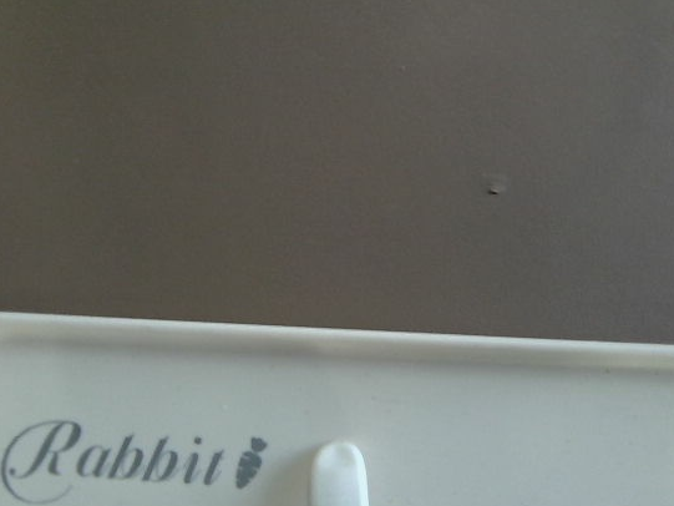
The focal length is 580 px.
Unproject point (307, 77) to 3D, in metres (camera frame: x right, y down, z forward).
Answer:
(-0.010, -0.058, 0.193)

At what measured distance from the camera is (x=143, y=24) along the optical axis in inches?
7.73

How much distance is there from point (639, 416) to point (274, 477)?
0.117 metres

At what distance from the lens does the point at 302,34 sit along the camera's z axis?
194 mm

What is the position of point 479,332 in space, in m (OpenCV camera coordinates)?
(0.046, 0.026, 0.187)

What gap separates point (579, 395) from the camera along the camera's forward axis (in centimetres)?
18.2

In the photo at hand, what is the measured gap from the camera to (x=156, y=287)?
19.2 cm

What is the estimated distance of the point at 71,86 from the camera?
19.6 centimetres

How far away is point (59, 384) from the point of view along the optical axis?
0.189 meters

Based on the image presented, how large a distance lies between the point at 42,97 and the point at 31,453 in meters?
0.119

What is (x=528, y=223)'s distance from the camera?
7.39 inches

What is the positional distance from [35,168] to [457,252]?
14.5 cm

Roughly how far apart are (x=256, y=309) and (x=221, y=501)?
0.207 feet

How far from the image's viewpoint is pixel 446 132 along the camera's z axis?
7.49 inches

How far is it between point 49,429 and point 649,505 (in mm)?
195

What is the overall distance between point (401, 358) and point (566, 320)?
0.178 feet

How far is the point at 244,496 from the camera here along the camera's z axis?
0.185 metres

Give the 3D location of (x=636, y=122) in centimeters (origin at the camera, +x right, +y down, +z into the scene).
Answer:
(9.7, -4.2, 18.8)
